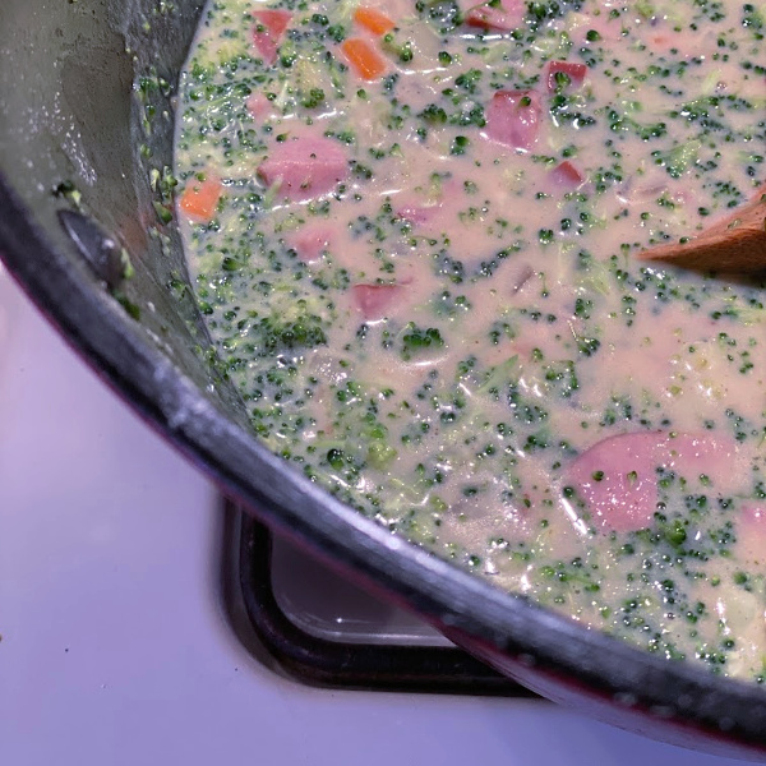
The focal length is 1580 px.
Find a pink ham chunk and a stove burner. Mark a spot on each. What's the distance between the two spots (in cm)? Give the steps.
Pink ham chunk: pixel (636, 474), depth: about 42.2 cm
Stove burner: pixel (340, 626), depth: about 43.8 cm
Difference across the image: about 9.0 cm
Depth difference = 43.8 - 42.2 = 1.6 cm
Distance = sqrt(difference across the image^2 + depth difference^2) = sqrt(9.0^2 + 1.6^2) = 9.1 cm
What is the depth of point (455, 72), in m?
0.499
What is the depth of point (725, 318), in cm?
44.7
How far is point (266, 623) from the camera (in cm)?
43.5
